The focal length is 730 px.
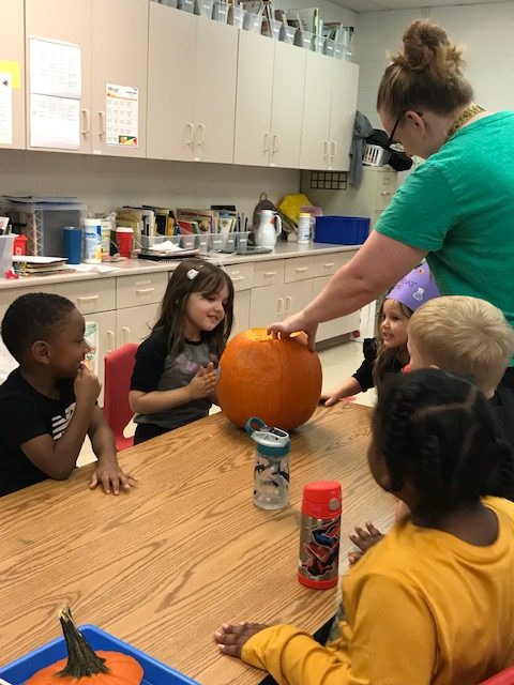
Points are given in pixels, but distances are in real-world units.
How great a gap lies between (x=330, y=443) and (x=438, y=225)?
24.9 inches

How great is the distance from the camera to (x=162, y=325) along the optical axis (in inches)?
92.1

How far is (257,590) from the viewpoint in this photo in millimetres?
1232

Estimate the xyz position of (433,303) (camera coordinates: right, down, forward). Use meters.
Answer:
(0.38, -0.08, 1.56)

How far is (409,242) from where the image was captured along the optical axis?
68.2 inches

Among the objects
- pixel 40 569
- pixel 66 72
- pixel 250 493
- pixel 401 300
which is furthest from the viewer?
pixel 66 72

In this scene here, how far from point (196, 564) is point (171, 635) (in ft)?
0.66

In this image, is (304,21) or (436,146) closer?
(436,146)

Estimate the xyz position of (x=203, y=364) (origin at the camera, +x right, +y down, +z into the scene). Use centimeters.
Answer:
(-17, 7, 232)

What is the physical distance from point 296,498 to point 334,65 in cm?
495

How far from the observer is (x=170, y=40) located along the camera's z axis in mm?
4301

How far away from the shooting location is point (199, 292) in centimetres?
229

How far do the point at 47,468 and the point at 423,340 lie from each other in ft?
2.81

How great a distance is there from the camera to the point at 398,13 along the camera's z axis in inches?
255

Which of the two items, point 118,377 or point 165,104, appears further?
point 165,104

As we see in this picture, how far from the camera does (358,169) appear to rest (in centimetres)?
619

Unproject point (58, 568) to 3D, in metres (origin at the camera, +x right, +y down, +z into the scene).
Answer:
(-0.34, 0.39, 1.25)

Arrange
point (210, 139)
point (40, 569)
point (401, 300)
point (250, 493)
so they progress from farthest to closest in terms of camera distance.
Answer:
point (210, 139)
point (401, 300)
point (250, 493)
point (40, 569)

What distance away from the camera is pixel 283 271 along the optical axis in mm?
5234

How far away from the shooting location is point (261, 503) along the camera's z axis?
154 centimetres

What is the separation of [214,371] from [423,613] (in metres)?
1.30

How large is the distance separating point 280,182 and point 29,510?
5099mm

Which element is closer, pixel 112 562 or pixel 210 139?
pixel 112 562
